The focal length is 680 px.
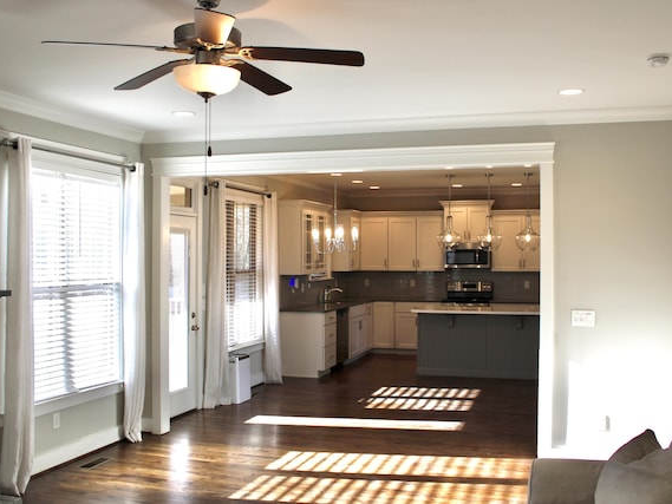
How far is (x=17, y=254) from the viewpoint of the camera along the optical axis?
4.60 metres

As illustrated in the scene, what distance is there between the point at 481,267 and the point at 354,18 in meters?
8.12

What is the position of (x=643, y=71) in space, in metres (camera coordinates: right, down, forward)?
(1.81, -1.06, 3.93)

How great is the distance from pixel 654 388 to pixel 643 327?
18.0 inches

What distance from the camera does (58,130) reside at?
5157mm

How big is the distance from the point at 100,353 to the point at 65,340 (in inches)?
16.9

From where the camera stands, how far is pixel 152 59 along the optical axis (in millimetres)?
3789

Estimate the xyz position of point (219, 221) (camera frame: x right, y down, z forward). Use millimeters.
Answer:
(-1247, -328, 7241)

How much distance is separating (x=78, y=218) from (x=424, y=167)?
2764 millimetres

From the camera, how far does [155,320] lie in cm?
607

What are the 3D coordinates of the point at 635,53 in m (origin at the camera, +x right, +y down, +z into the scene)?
(1.61, -1.07, 3.59)

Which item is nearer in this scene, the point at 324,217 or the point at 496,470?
the point at 496,470

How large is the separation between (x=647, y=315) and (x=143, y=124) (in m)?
4.27

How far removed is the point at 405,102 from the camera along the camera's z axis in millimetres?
4758

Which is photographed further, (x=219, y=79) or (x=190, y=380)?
(x=190, y=380)

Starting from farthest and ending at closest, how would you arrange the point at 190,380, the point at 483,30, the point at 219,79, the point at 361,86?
1. the point at 190,380
2. the point at 361,86
3. the point at 483,30
4. the point at 219,79

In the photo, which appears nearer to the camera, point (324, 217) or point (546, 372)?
point (546, 372)

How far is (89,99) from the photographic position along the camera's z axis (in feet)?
15.7

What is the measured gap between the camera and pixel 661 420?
4909 mm

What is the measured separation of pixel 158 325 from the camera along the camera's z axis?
19.9 feet

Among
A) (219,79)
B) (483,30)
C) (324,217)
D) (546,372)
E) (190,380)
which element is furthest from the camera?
(324,217)

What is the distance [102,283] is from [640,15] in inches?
174

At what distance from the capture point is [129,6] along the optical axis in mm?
2999
